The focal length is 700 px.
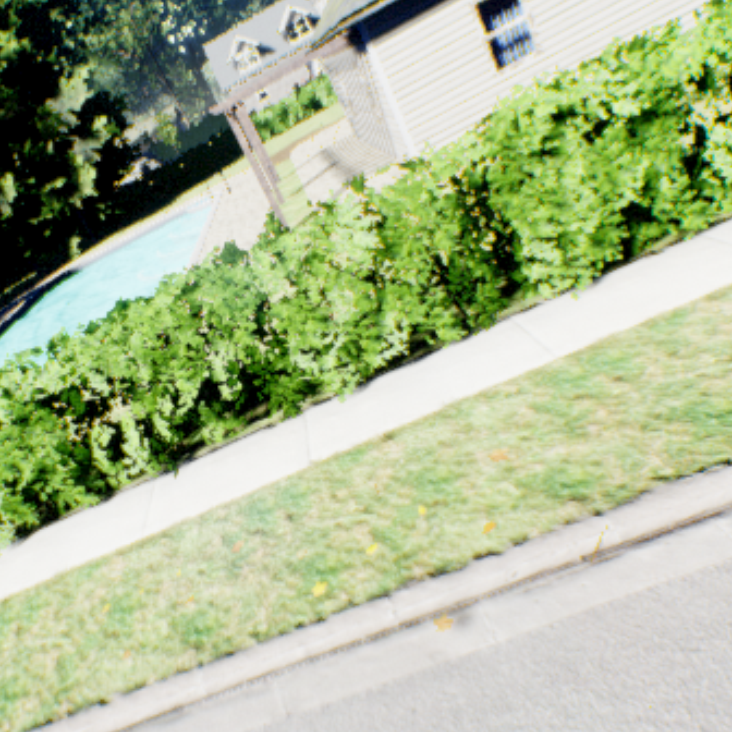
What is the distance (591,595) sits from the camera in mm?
4041

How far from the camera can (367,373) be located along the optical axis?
730cm

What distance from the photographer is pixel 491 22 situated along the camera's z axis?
50.0ft

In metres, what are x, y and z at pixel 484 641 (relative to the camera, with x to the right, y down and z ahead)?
(0.61, 1.52, 4.01)

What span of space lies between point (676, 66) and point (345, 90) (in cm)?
1666

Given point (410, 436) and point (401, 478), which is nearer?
point (401, 478)

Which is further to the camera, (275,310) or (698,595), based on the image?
(275,310)

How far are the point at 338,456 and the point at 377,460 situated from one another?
0.46 metres

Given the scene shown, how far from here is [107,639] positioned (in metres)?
5.08

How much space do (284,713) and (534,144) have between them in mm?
5054

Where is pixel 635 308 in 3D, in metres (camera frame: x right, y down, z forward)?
(2.16, -0.48, 6.38)

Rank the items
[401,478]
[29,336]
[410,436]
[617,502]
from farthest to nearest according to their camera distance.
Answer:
[29,336]
[410,436]
[401,478]
[617,502]

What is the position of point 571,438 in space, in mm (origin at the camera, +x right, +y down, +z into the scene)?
(1346, 505, 5120)

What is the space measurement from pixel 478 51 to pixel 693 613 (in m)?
13.7

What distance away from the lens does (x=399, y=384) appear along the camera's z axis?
22.6 ft

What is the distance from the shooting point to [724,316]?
5.73 meters

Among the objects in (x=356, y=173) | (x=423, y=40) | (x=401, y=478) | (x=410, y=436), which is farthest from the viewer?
(x=356, y=173)

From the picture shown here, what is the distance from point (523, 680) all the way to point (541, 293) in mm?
4320

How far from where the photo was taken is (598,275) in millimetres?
6949

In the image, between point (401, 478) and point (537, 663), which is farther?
point (401, 478)

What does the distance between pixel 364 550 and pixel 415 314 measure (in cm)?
274

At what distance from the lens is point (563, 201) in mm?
6869

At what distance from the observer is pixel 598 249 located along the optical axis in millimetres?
6949
